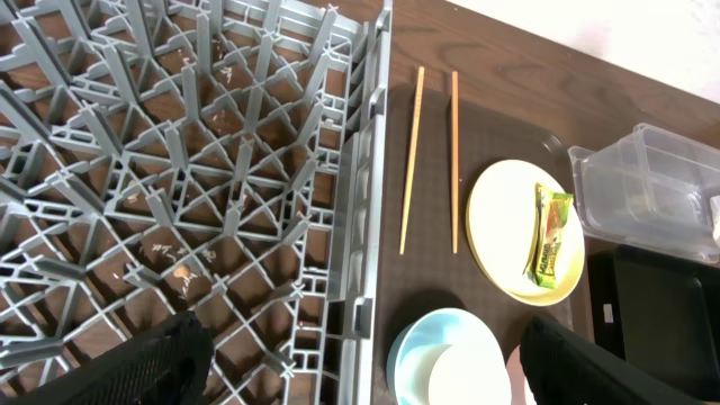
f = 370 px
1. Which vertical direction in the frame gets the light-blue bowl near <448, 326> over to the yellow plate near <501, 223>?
Up.
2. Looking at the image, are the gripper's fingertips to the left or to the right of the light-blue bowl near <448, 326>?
Left.
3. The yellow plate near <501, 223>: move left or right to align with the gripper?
Left.
